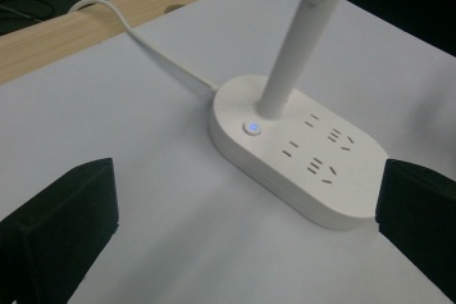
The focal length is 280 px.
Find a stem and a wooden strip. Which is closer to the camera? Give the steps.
Stem: at (296, 50), depth ≈ 19.1 cm
Wooden strip: at (45, 45), depth ≈ 32.2 cm
Compare the depths: 19.1 < 32.2
Answer: stem
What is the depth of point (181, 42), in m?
0.337
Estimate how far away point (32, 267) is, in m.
0.056
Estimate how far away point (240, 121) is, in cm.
24.3
